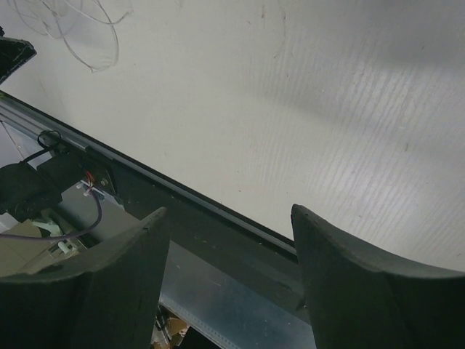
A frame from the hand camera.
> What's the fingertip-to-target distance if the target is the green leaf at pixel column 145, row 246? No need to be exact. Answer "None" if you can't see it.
None
